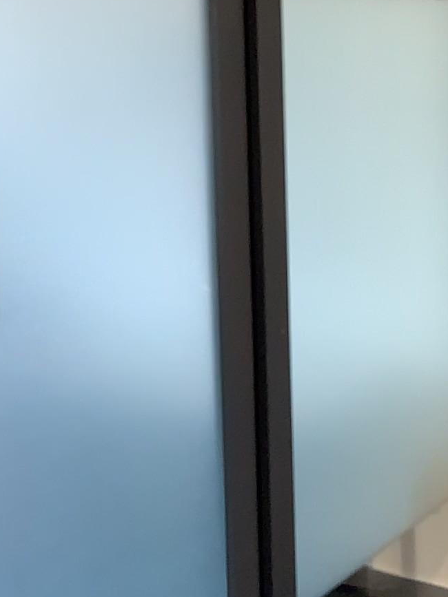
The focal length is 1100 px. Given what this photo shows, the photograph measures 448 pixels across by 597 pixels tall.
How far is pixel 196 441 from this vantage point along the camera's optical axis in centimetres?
199

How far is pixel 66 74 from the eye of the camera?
1623 mm

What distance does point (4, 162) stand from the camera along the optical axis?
155 cm

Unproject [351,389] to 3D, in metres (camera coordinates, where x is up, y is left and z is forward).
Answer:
(-0.19, -0.27, 2.32)

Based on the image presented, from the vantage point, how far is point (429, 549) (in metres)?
3.23

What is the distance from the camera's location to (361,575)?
3187 millimetres

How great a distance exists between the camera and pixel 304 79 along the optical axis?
2.08 meters

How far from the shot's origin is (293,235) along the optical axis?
2.08 m

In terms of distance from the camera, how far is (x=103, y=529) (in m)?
1.80

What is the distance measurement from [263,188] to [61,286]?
1.55 ft

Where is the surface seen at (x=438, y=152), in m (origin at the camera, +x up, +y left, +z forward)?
(0.38, -0.56, 2.81)

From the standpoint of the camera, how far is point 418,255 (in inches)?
101

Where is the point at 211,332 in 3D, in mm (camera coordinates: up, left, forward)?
(-60, 22, 1984)
